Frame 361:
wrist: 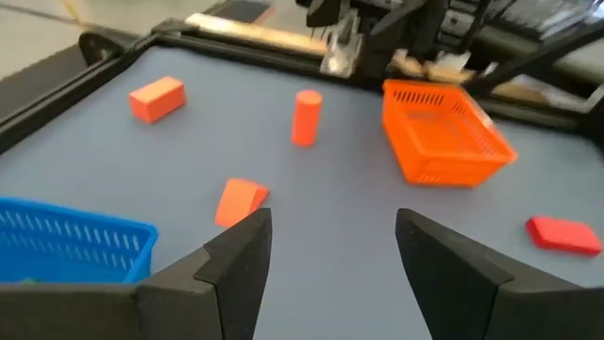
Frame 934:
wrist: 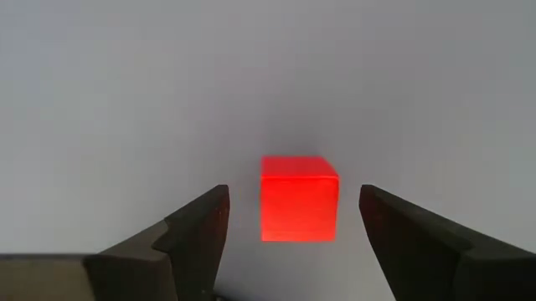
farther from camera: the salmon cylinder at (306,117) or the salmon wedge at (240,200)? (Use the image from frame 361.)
salmon cylinder
